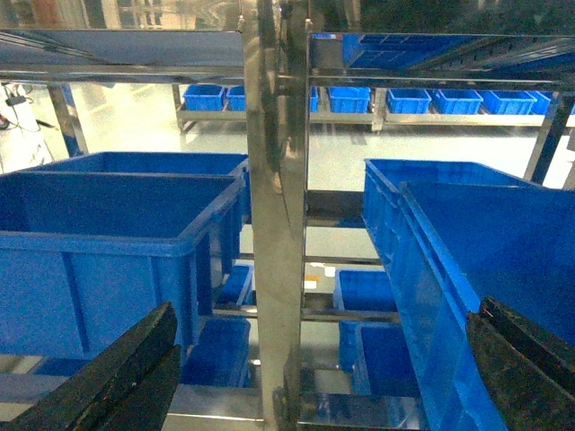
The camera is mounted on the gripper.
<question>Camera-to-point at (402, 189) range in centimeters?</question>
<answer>around 57.3cm</answer>
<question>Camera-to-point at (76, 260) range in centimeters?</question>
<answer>around 39.5cm</answer>
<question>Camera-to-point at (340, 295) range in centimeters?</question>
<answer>around 115.2cm</answer>
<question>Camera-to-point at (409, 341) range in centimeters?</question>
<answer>around 48.3cm</answer>
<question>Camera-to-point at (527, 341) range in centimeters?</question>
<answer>around 8.2cm</answer>
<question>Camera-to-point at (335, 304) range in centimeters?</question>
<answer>around 114.6cm</answer>
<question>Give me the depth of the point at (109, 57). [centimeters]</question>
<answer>around 43.6cm</answer>
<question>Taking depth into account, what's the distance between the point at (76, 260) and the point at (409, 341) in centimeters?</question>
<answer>around 41.6cm</answer>
